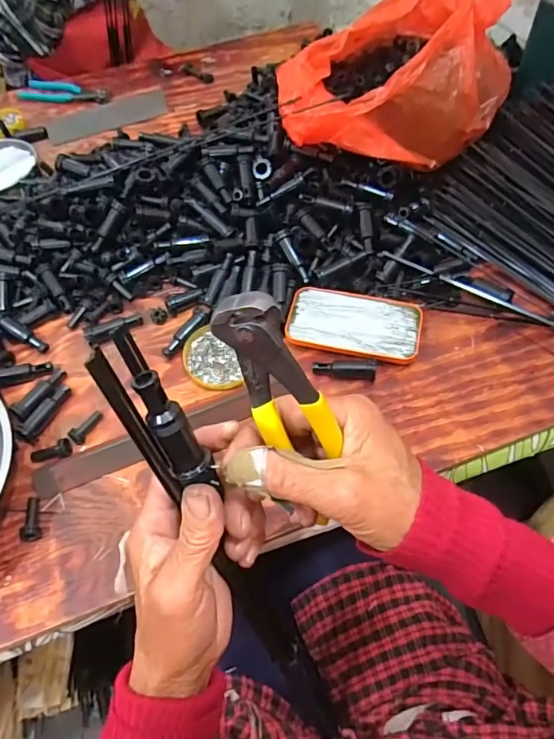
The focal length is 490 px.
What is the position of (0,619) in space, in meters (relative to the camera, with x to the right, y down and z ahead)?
(-0.235, 0.213, 0.417)

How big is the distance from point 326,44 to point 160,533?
64.3 cm

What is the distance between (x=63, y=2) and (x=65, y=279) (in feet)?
2.107

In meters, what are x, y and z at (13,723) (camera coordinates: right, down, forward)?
(-0.503, 0.677, 0.939)

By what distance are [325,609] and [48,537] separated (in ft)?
0.985

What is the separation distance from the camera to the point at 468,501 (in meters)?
0.263

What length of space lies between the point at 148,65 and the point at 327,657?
1019 millimetres

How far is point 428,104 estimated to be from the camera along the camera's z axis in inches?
22.23

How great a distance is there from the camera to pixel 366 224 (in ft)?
1.937

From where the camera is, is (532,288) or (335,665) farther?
(532,288)

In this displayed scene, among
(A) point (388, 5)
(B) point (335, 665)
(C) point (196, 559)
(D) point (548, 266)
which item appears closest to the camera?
(C) point (196, 559)

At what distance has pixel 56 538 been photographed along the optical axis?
0.452 m

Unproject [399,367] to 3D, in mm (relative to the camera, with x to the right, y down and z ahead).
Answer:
(133, -2, 533)

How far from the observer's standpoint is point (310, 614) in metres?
0.557

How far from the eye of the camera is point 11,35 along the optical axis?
3.054 feet

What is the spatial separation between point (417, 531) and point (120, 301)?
0.465 meters

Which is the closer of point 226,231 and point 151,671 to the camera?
point 151,671

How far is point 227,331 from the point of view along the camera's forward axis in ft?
0.716

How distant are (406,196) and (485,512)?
50.2 centimetres

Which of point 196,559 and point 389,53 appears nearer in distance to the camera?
point 196,559

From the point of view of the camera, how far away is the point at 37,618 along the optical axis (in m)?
0.415

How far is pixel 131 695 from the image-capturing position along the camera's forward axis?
0.874ft

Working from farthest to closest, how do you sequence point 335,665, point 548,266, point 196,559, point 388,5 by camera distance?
1. point 388,5
2. point 548,266
3. point 335,665
4. point 196,559
